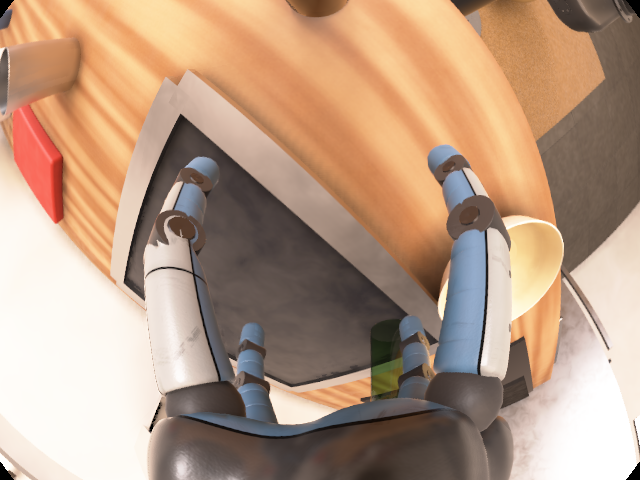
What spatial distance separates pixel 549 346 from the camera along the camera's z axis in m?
0.409

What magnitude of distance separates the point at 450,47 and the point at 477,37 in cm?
3.5

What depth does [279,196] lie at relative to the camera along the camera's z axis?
22.0 centimetres

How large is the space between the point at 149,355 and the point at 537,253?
780 mm

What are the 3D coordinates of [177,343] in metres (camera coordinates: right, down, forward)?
(-0.030, 0.022, 0.040)

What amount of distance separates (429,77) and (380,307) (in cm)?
28.6

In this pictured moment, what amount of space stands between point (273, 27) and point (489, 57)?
204mm

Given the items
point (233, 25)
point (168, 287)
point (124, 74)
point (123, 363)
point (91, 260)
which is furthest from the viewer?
point (91, 260)

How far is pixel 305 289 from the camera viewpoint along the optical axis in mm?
306

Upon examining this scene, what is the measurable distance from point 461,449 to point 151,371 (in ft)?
2.066

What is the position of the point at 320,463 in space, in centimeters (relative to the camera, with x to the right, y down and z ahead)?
(0.0, 2.7, 2.0)

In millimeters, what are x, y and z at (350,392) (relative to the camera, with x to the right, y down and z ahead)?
(89, 443, 579)

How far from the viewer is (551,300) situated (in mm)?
299

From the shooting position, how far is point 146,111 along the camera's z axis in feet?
0.645

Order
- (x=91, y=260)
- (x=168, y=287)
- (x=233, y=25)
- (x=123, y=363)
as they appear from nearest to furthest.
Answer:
(x=168, y=287) < (x=233, y=25) < (x=123, y=363) < (x=91, y=260)

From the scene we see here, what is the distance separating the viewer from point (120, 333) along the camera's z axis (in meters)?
0.383

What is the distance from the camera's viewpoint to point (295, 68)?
0.560ft

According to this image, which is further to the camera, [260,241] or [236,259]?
[236,259]

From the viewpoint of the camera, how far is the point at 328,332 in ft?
1.187

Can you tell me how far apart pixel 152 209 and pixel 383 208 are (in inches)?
11.61

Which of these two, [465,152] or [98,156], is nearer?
[465,152]

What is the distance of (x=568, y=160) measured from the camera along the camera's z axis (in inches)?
32.03

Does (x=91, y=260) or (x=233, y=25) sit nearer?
(x=233, y=25)
